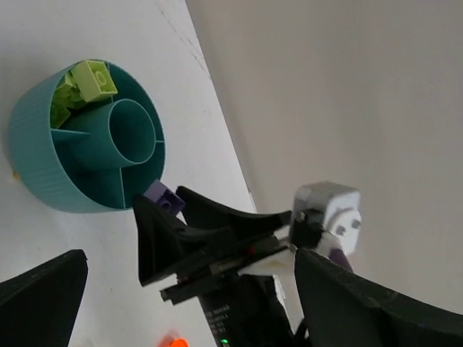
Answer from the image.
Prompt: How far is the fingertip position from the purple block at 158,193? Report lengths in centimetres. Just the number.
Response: 16.5

